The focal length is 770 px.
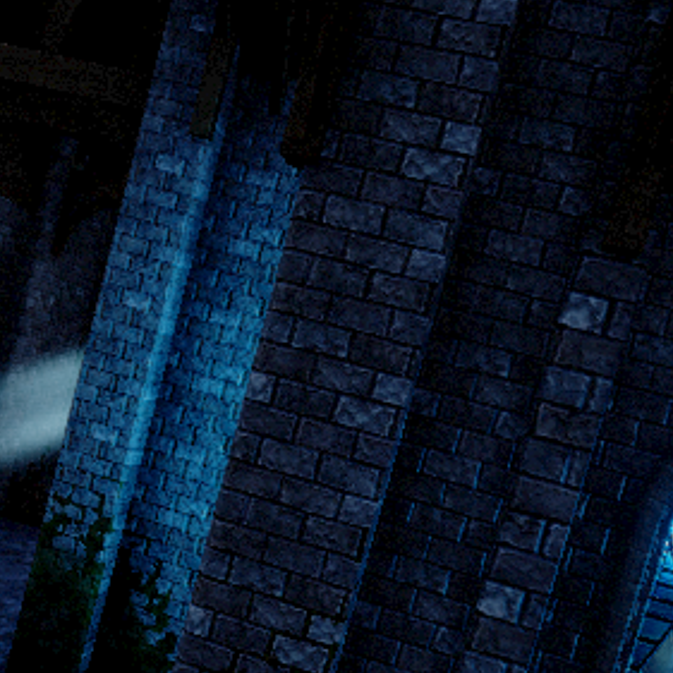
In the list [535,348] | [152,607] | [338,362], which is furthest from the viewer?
[152,607]

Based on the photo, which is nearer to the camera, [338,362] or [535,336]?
[338,362]

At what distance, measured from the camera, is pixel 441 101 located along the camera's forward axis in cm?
487

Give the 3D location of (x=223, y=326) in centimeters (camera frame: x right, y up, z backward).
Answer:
(-124, 5, -856)

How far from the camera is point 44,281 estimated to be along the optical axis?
15.5 meters

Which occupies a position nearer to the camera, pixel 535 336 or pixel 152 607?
pixel 535 336

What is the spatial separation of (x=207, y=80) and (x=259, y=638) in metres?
6.05

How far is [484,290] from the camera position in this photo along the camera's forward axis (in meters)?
5.18

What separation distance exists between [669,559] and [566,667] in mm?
1069

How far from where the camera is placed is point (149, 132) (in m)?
8.67

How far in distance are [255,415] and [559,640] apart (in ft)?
8.12

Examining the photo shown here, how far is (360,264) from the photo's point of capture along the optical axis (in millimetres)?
4817

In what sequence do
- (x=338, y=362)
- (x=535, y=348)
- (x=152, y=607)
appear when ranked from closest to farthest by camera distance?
(x=338, y=362)
(x=535, y=348)
(x=152, y=607)

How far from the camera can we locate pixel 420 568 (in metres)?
4.99

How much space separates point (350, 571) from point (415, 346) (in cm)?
144

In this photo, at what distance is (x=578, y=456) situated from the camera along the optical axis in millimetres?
4869

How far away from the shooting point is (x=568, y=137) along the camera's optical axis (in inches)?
206

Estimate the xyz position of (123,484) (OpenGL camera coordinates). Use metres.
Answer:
(-2.34, -1.66, -8.23)

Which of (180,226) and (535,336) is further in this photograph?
(180,226)

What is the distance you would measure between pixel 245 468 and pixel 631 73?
3.49 metres

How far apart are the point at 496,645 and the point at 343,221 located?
9.48 ft

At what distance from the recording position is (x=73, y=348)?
17.6 m

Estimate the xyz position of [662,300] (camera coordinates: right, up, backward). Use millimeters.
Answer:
(2077, 197, -4992)
